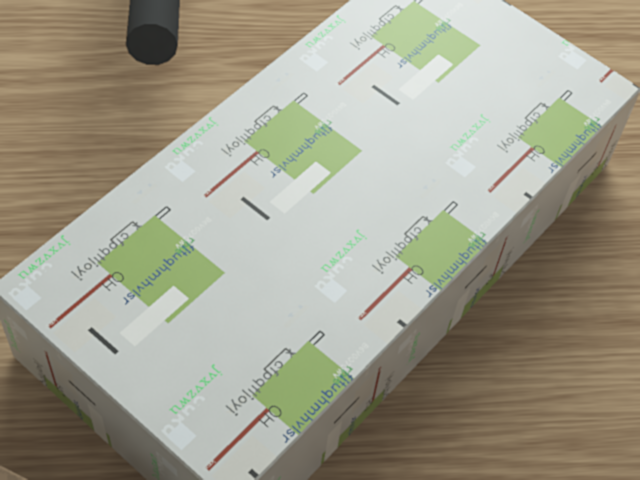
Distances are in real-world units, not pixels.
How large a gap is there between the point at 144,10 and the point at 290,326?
6.09 inches

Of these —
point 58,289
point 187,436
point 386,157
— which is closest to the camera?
point 187,436

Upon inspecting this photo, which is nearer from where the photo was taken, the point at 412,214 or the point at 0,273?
the point at 412,214

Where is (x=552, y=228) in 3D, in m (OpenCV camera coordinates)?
(0.106, -0.005, 0.533)

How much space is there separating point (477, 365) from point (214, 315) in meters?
0.123

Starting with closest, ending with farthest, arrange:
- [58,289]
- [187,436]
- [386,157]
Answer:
[187,436] → [58,289] → [386,157]

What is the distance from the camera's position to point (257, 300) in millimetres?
439

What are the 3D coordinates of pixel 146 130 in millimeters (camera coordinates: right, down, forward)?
(-82, -52, 550)

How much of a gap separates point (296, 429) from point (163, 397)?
4.9 cm

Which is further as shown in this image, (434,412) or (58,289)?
(434,412)

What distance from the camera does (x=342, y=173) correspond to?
1.551 ft

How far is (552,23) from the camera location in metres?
0.602

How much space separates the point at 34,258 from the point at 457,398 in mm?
180

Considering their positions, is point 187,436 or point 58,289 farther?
point 58,289

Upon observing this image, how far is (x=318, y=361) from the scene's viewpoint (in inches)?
16.78

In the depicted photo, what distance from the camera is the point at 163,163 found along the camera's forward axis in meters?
0.470

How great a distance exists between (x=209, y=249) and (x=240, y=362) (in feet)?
0.164

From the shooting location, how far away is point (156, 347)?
42.5cm

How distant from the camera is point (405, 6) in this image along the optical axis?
1.722 feet

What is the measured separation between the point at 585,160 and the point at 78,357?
0.763 ft

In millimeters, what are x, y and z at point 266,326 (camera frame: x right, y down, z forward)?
(-20, 32, 433)

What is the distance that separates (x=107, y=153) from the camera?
54.1 centimetres

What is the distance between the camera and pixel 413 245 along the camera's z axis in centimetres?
45.6
